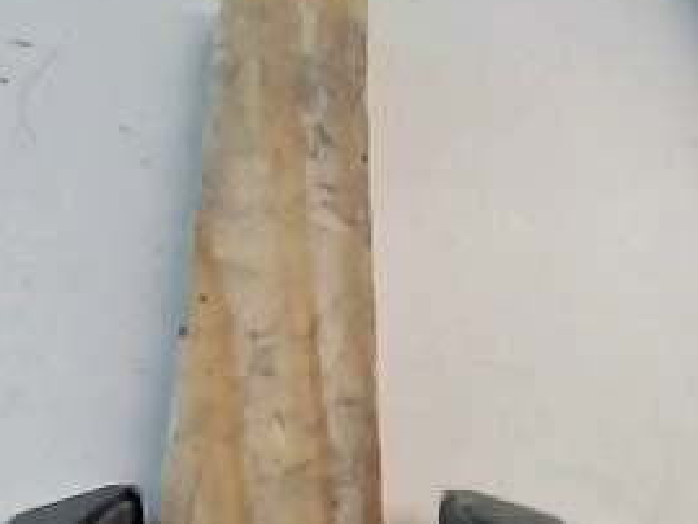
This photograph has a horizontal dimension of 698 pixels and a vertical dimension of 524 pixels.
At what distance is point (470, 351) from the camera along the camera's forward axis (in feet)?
0.403

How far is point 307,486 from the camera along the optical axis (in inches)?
3.55

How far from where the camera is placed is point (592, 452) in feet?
0.374

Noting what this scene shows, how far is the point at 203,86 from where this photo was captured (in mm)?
149

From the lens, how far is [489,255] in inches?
5.29

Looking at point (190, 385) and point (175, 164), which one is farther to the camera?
point (175, 164)

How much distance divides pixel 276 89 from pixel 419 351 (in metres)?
0.045

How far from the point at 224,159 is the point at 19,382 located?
0.145ft

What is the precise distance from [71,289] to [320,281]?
0.042m

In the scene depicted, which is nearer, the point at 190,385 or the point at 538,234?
the point at 190,385

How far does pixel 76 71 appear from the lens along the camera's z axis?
0.147 meters

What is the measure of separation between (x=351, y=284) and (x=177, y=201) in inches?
1.63

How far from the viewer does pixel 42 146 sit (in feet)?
0.448

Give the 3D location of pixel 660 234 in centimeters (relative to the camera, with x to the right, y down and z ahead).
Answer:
(5.1, -0.3, 14.2)

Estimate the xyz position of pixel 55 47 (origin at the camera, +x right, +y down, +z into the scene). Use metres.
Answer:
(-0.054, -0.038, 0.150)

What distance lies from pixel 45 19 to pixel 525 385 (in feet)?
0.358

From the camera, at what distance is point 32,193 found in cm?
13.0

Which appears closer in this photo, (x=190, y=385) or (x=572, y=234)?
(x=190, y=385)

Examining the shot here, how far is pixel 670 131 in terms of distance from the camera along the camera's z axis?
0.523 ft

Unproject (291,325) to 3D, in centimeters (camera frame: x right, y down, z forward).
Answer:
(-0.7, 0.8, 10.3)

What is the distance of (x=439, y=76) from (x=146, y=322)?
7.4cm
